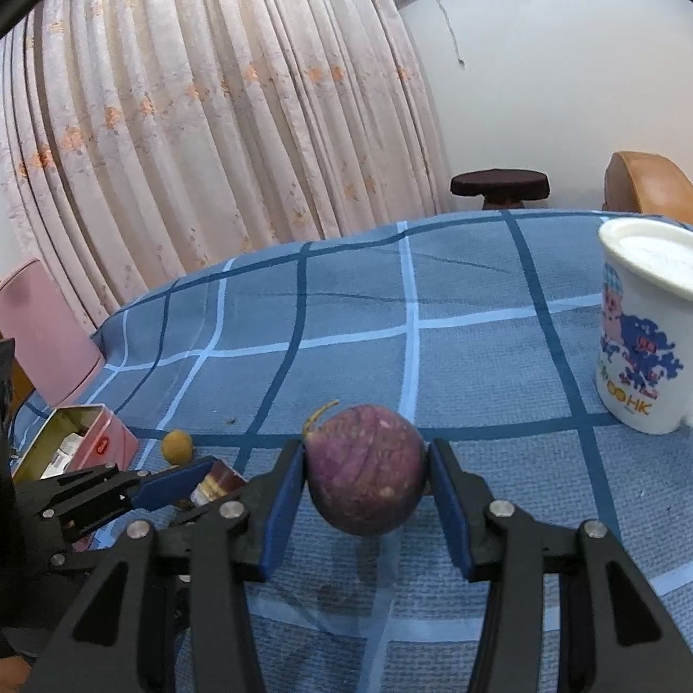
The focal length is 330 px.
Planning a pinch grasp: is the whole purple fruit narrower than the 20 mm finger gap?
no

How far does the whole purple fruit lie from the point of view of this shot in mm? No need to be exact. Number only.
98

